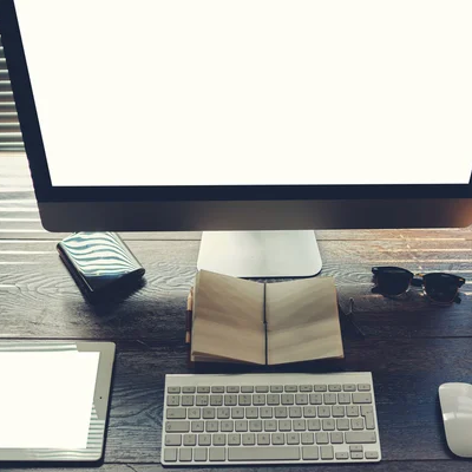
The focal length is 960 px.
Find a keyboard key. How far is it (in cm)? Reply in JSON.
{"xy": [263, 453], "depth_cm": 123.6}
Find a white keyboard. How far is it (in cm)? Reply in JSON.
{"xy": [270, 419], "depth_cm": 126.8}
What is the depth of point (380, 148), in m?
1.323
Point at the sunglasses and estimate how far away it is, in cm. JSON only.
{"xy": [408, 279], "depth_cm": 146.2}
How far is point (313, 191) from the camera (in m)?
1.349
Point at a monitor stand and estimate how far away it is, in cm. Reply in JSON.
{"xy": [261, 254], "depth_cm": 148.2}
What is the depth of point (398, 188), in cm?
135.2
